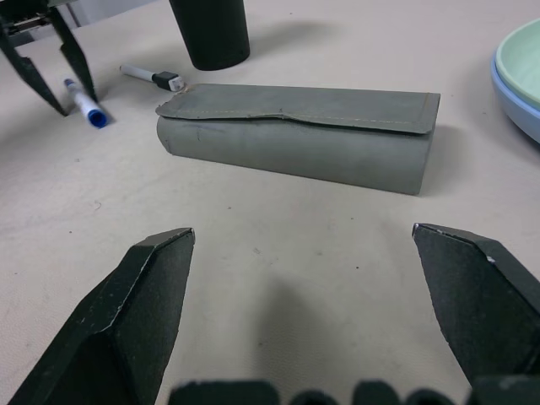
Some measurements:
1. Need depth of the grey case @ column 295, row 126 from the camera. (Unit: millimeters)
approximately 160mm
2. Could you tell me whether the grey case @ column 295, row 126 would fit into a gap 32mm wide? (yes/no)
no
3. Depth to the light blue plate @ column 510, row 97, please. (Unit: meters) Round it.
approximately 0.15m
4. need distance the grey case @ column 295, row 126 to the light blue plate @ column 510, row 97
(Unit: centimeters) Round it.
approximately 10cm
